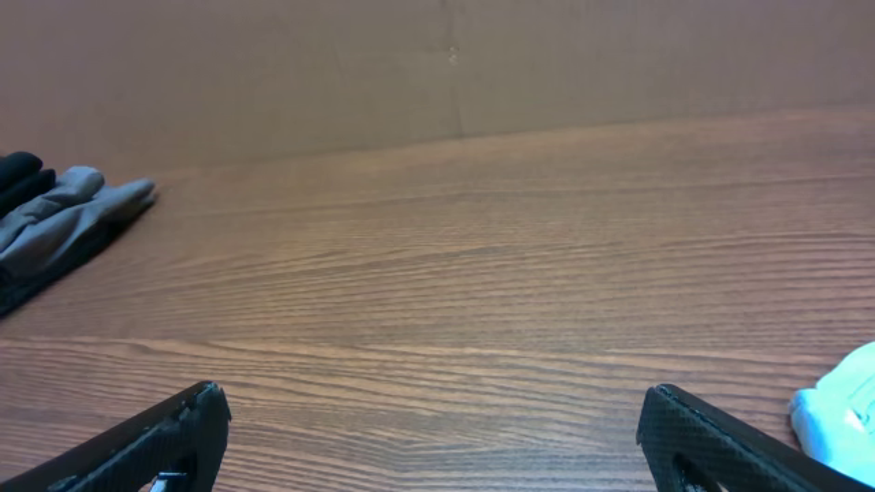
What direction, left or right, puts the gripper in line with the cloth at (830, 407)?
Right

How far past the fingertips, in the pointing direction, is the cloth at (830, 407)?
91 mm

